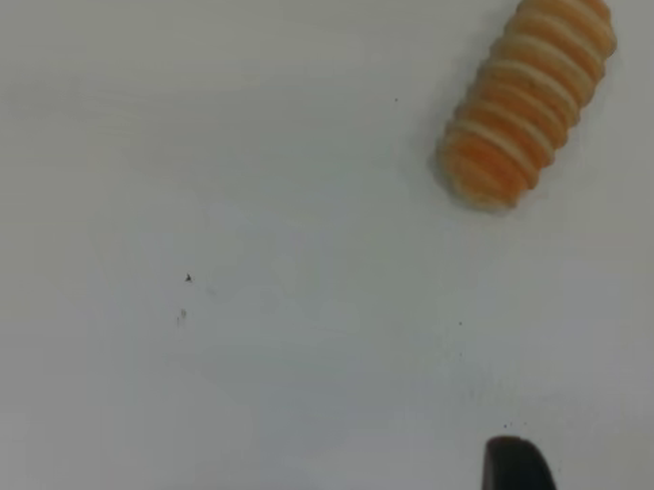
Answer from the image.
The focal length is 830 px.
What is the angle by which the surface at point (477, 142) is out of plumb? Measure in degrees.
73 deg
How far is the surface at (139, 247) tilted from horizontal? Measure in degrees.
0 deg
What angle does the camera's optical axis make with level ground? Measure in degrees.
71 deg
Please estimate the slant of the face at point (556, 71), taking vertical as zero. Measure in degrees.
75 deg
